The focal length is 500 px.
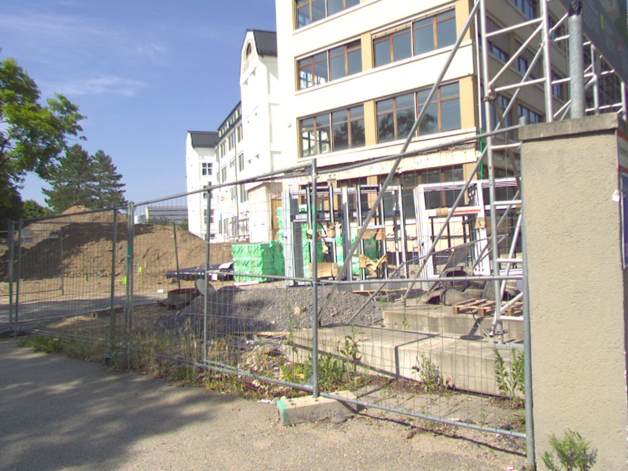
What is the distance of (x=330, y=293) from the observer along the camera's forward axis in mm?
8922

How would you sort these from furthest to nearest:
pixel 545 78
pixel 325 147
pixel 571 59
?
pixel 325 147
pixel 545 78
pixel 571 59

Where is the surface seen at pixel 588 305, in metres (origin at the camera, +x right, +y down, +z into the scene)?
(3.72, 0.92, 6.66)

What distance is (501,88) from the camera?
426 centimetres

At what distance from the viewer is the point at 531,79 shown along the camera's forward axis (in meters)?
4.12

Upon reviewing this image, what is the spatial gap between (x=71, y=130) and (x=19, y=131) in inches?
133

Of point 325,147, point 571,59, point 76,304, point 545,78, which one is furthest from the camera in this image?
point 325,147

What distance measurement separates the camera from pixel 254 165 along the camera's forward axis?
46243 millimetres

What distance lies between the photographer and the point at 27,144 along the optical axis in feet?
72.8

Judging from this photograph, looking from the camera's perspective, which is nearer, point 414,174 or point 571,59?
point 571,59

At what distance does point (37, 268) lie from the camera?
23.2 m

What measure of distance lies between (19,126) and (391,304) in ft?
63.6

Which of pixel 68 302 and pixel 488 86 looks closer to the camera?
pixel 488 86

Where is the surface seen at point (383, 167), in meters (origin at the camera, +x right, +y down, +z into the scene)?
(3.87, -3.65, 27.23)

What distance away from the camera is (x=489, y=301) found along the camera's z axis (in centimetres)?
663

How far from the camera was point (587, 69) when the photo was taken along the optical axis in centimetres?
278

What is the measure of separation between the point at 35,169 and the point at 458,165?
21.1 meters

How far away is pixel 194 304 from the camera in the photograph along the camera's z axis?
10.2 m

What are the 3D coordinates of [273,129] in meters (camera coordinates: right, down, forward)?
(-3.59, -9.15, 44.07)

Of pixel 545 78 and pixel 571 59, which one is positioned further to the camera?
pixel 545 78

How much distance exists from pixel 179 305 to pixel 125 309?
2607 mm

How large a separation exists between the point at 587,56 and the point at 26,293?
18.3 m

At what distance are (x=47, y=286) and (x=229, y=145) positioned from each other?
5895 cm
